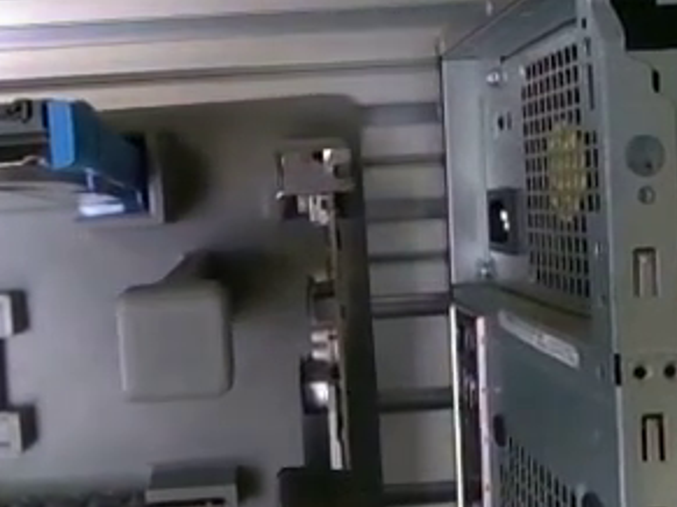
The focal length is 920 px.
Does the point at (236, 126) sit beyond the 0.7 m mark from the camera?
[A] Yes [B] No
[B]
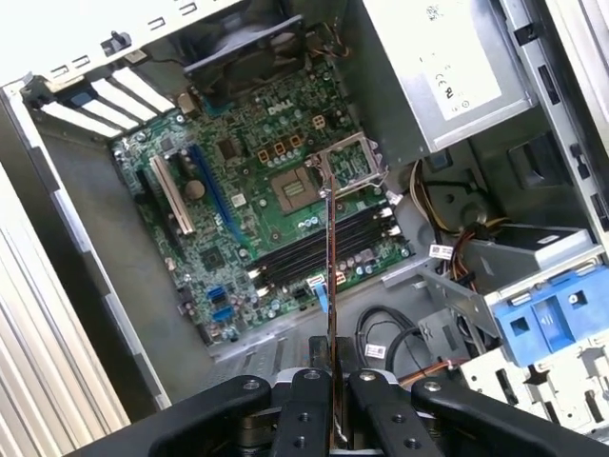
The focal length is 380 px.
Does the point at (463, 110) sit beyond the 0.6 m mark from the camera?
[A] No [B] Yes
[A]
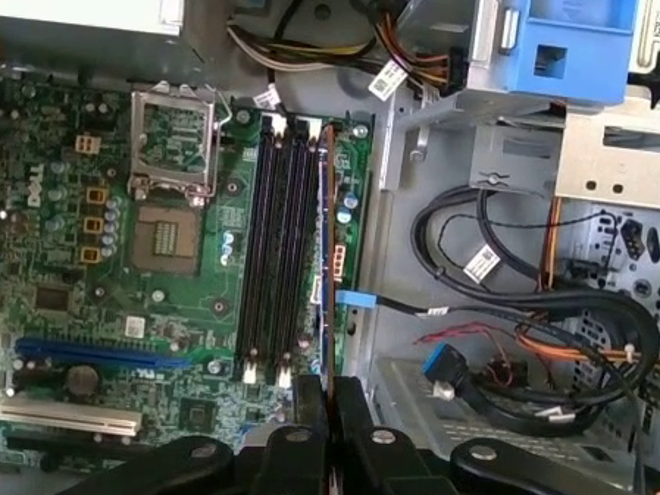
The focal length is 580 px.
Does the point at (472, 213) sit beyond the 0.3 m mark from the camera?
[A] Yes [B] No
[A]
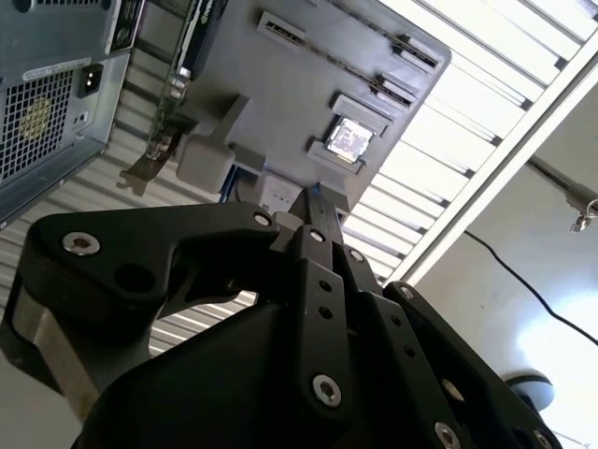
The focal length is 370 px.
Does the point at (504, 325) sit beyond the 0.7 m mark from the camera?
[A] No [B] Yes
[B]
